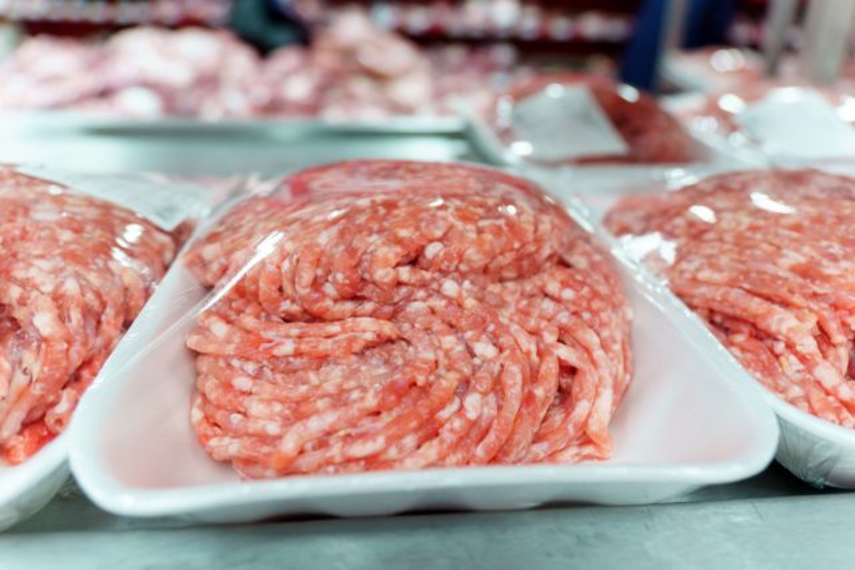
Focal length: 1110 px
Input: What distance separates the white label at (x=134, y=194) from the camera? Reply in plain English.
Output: The camera is 38.8 centimetres from the white label at (x=134, y=194).
